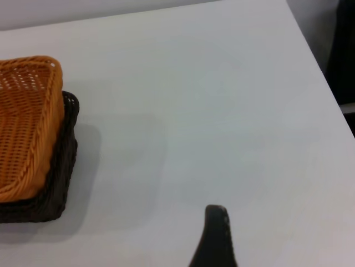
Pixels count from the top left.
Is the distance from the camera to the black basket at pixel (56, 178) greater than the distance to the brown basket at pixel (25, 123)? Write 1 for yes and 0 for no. 0
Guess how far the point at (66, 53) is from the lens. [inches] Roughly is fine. 27in
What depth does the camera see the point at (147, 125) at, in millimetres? 574mm
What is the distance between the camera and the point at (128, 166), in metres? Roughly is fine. 0.54m
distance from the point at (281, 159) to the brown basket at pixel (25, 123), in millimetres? 405mm
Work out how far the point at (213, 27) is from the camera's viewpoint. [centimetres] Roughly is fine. 69cm
